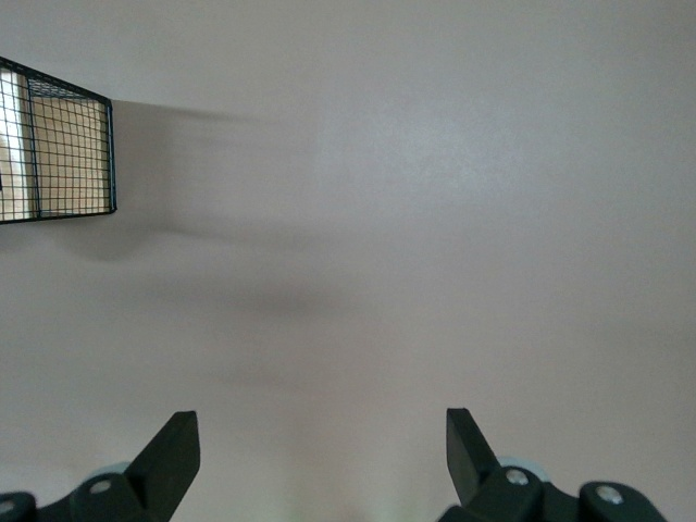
Input: closest to cam between the point at (334, 436) and the point at (571, 63)? Answer in JSON.
Output: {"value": "point at (571, 63)"}
Input: closest to cam between the point at (51, 457) and the point at (446, 57)? Answer in JSON.
Output: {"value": "point at (446, 57)"}
Input: How far is the point at (291, 330) from where the picture was taken? I need it in meters. Answer in JSON.
Output: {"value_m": 0.630}
Input: Find the real distance, not the image one, between the point at (51, 457) and the point at (571, 63). I need it in meters. Answer in JSON.
Output: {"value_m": 0.981}
Input: In this picture, how far from the camera is the point at (570, 395)? I need it in meters. Answer in JSON.
Output: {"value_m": 0.637}
